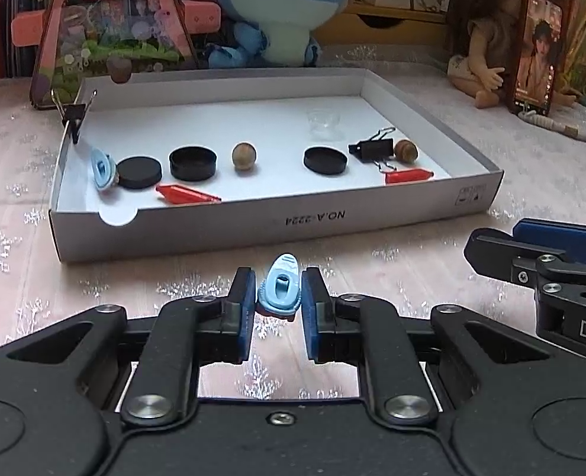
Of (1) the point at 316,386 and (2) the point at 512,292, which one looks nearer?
(1) the point at 316,386

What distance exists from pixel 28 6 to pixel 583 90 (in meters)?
0.908

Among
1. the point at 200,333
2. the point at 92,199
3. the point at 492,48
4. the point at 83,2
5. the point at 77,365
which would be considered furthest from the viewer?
the point at 492,48

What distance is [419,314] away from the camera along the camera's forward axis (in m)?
0.229

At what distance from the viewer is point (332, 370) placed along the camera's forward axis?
0.641 ft

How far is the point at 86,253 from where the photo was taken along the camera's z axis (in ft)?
0.723

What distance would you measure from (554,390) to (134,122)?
378 mm

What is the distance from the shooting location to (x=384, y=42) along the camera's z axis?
0.566m

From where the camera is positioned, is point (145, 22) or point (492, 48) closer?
point (145, 22)

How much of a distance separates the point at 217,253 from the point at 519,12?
51.2cm

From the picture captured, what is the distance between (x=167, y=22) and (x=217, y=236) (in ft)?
0.856

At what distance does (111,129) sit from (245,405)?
341 mm

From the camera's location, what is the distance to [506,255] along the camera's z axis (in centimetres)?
17.9

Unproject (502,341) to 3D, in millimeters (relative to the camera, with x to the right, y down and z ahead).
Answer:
(45, 24, 86)

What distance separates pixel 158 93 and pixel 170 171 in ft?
0.434

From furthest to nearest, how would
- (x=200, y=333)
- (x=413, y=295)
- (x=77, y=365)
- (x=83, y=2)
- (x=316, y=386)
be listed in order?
(x=83, y=2)
(x=413, y=295)
(x=316, y=386)
(x=200, y=333)
(x=77, y=365)

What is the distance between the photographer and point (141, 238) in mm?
225

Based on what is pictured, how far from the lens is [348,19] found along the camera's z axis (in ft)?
1.759

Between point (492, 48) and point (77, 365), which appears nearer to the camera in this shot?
point (77, 365)

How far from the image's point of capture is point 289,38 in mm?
428

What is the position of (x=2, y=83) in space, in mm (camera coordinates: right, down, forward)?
(-335, -165, 403)

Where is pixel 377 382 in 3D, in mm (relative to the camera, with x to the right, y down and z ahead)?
(14, 25, 71)

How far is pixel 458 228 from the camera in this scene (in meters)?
0.294
